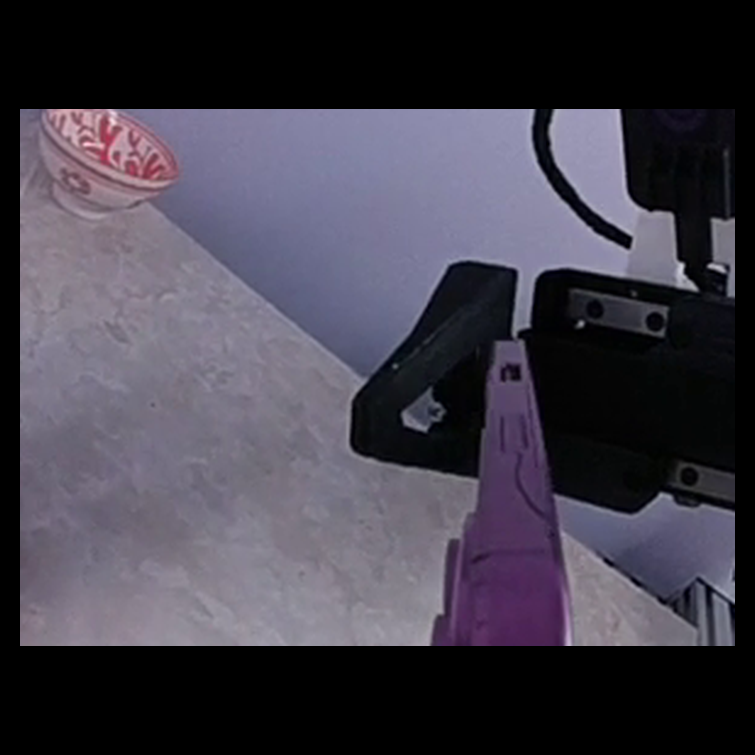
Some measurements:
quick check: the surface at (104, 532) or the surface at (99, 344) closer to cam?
surface at (104, 532)
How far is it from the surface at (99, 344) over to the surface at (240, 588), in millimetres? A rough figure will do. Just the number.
184
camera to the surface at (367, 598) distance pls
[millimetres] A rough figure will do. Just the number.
470
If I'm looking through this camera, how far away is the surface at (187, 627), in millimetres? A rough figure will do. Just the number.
380
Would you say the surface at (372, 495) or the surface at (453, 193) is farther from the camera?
surface at (453, 193)
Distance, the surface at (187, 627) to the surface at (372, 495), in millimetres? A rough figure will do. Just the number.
200
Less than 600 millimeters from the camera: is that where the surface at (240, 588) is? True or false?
True.
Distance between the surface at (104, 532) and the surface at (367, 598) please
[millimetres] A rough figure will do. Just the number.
153
